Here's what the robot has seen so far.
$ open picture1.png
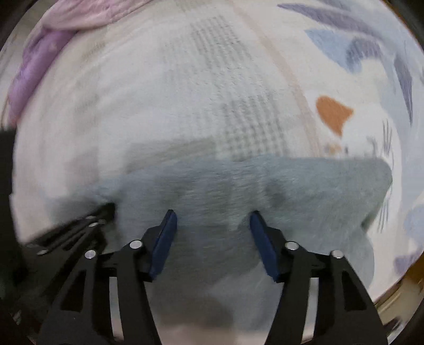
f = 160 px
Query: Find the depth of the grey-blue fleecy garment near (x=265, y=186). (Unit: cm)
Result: ~11.7 cm
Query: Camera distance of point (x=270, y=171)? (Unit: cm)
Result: ~11.9 cm
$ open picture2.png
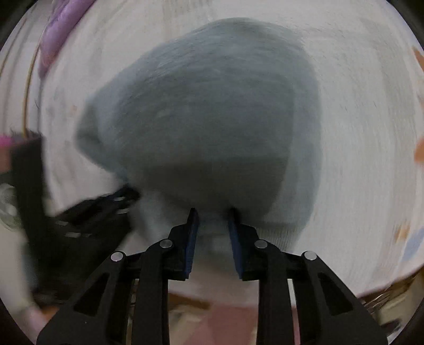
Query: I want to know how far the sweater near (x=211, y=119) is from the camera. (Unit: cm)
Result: ~14.8 cm
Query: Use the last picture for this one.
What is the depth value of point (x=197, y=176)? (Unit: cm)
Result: ~17.2 cm
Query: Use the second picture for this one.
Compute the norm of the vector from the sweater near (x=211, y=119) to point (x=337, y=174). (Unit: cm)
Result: ~13.4 cm
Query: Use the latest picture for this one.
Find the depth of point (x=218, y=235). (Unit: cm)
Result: ~17.5 cm
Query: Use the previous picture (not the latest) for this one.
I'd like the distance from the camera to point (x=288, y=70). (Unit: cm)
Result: ~12.2 cm
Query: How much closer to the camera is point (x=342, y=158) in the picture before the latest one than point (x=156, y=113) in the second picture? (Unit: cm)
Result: 5.7 cm
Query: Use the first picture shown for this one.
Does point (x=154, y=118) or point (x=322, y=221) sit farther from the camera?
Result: point (x=154, y=118)
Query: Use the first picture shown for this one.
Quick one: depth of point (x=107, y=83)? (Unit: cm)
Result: ~17.5 cm
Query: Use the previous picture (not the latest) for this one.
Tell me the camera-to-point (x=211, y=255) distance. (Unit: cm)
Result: ~12.2 cm
